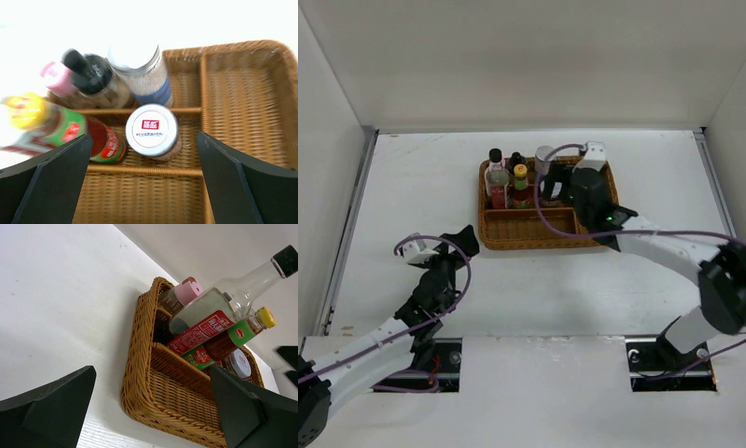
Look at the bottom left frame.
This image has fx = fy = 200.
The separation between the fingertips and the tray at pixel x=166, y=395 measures 20 centimeters.
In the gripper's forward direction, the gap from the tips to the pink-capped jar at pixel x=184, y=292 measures 22 centimeters.
